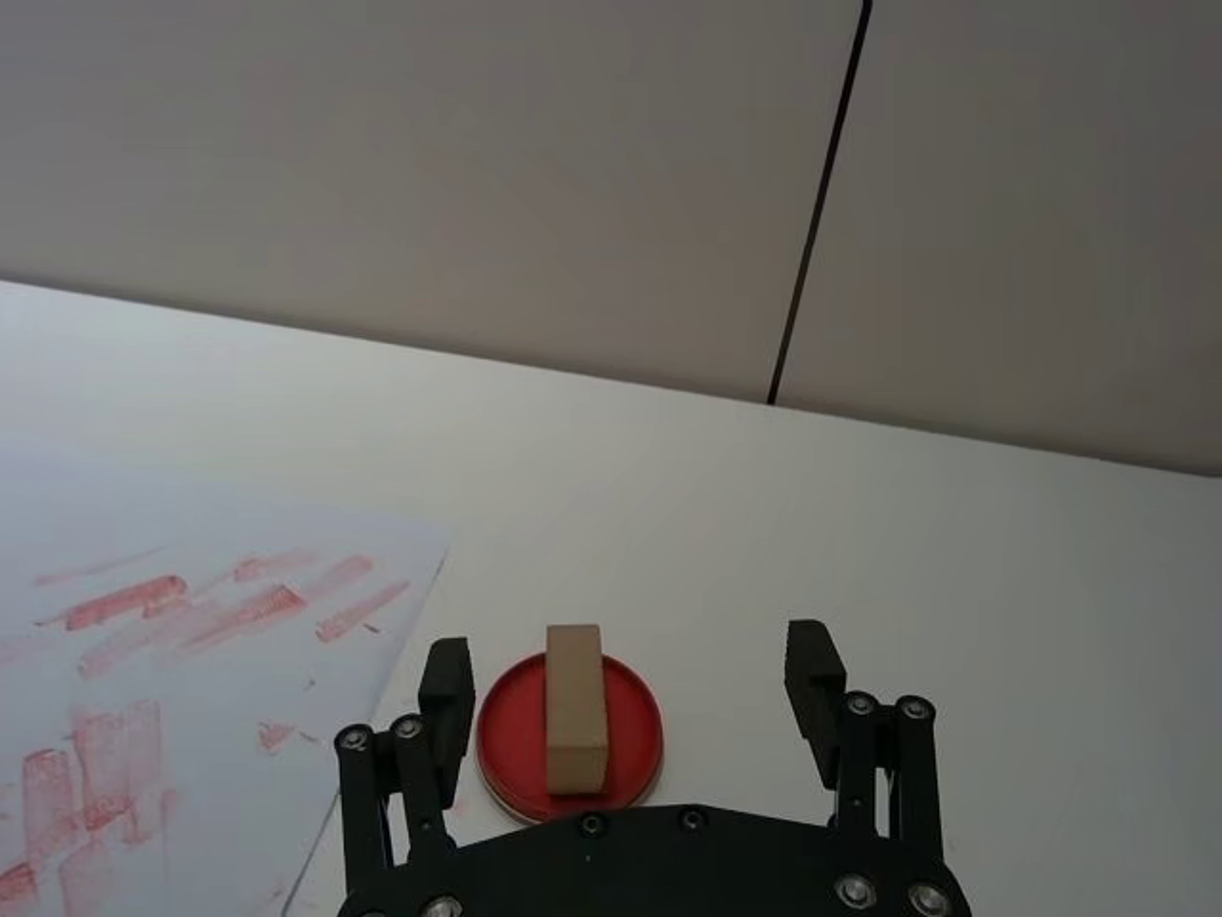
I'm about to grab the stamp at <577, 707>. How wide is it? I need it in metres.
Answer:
0.019 m.
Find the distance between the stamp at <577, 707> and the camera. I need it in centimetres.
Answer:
23.6 cm.
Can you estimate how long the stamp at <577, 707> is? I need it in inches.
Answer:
2.1 in.
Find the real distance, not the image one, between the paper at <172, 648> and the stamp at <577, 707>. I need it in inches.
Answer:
6.4 in.
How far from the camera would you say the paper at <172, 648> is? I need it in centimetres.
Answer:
28.4 cm.
